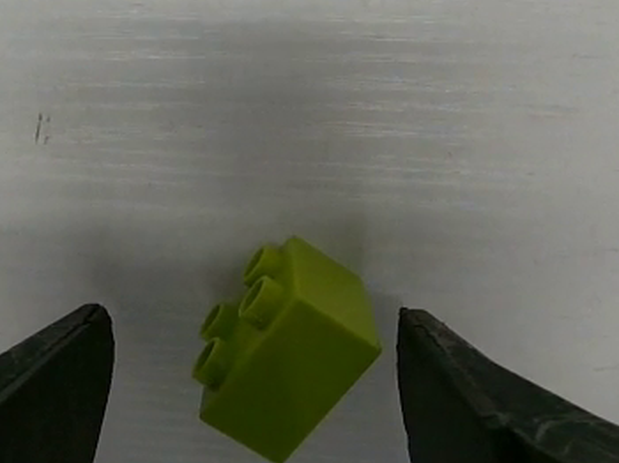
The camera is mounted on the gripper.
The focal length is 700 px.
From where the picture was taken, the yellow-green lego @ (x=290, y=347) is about 12.4 cm away.
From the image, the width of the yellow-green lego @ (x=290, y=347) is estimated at 4.3 cm.
